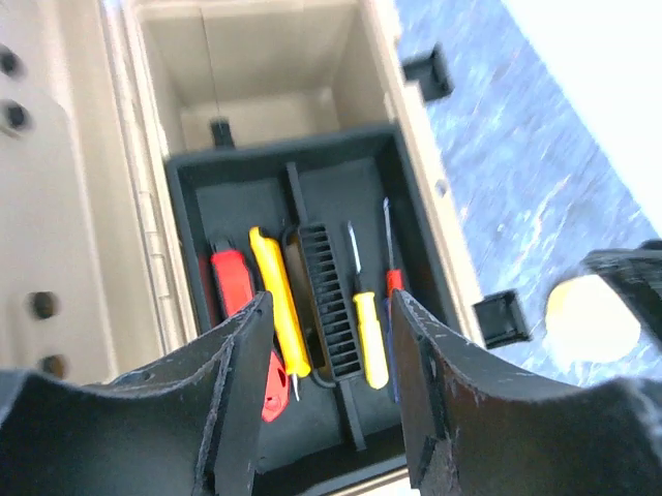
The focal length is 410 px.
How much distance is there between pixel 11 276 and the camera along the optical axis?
0.167 m

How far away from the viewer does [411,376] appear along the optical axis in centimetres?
10.8

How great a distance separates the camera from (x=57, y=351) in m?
0.186

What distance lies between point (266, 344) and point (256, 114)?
17.35 inches

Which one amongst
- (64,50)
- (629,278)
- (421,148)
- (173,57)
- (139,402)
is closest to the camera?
(139,402)

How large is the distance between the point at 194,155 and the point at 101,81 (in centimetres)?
8.5

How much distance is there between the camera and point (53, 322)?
188 mm

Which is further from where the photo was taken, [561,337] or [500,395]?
[561,337]

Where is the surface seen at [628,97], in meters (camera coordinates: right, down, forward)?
(0.429, -0.224, 0.591)

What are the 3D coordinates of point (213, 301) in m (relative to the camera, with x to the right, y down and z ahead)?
(-0.098, 0.042, 0.323)

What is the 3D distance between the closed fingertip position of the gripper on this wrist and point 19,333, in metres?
0.128

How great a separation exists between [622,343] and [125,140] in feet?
1.966

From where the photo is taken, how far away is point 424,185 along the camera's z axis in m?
0.355

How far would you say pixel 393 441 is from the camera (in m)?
0.332

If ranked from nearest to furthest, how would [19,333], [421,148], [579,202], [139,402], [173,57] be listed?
1. [139,402]
2. [19,333]
3. [421,148]
4. [173,57]
5. [579,202]

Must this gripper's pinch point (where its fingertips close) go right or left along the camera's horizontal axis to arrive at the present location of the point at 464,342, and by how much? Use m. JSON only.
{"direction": "right", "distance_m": 0.032}

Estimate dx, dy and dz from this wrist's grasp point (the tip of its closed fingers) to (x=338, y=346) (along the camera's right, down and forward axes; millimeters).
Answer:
(3, 56, 166)

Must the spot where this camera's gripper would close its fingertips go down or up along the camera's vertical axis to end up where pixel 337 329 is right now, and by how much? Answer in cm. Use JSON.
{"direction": "down", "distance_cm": 4.3}

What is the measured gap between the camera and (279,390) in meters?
0.324

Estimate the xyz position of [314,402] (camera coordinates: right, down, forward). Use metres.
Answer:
(-0.019, 0.131, 0.346)

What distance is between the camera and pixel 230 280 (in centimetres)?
33.7

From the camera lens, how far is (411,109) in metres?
0.366

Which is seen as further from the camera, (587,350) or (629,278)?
(587,350)

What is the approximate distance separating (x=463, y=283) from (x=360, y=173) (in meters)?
0.142

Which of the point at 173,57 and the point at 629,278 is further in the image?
the point at 173,57

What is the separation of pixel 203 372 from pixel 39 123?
215 millimetres

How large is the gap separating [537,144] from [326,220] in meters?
0.397
